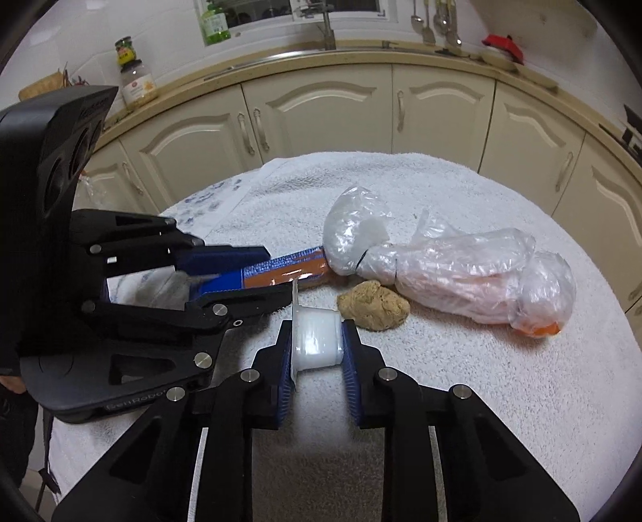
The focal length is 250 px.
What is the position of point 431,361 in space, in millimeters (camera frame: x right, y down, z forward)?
(56, 47, 103)

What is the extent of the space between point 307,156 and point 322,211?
88mm

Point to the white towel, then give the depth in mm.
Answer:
(481, 381), 90 mm

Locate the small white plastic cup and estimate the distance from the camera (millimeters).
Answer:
[317,341], 109 millimeters

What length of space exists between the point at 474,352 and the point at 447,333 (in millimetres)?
19

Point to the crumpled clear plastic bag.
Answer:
[449,269]

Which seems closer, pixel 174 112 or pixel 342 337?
pixel 342 337

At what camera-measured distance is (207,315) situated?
0.323ft

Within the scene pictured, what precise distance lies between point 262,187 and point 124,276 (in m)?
0.15

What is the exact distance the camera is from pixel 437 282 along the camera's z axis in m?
0.11

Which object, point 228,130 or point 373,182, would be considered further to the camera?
point 228,130

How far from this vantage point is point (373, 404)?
67 mm

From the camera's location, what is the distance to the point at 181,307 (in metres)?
0.14

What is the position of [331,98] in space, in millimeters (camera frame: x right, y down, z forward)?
(45, -444, 564)

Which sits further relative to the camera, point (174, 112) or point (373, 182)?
point (174, 112)

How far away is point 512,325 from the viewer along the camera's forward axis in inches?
3.69

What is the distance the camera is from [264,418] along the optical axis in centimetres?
6.3

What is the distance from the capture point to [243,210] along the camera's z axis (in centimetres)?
19.7

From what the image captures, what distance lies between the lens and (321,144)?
670 millimetres

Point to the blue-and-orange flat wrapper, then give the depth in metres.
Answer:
(281,271), 0.135 metres

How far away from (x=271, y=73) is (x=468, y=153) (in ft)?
2.40
